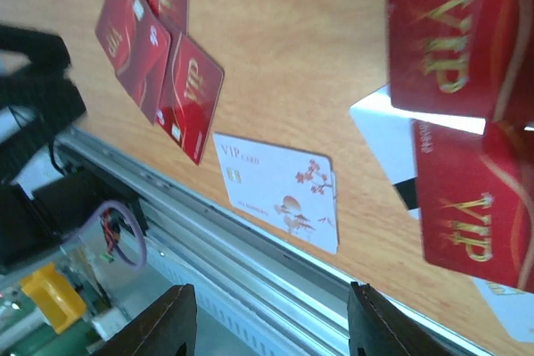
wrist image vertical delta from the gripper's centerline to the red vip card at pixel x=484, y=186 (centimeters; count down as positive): -1.9
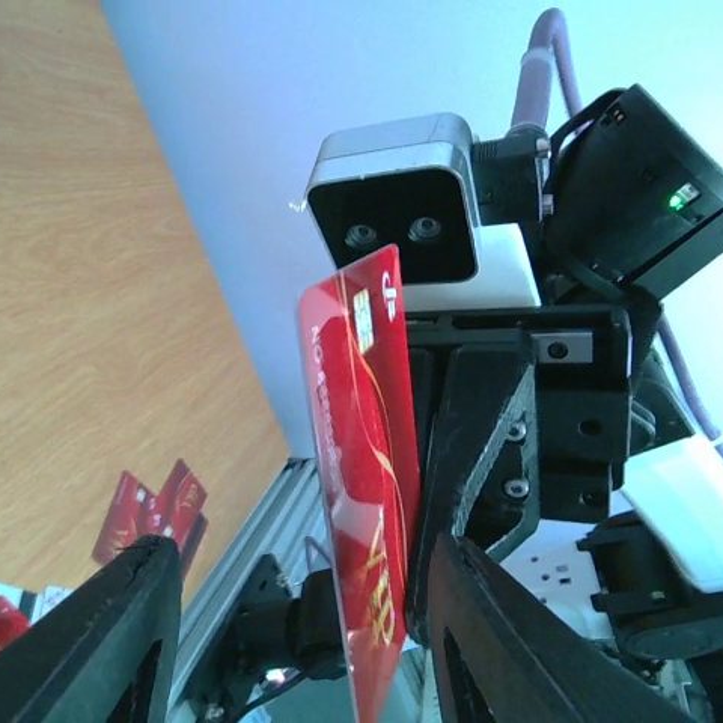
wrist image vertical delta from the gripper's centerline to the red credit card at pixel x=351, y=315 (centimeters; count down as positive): -3.4
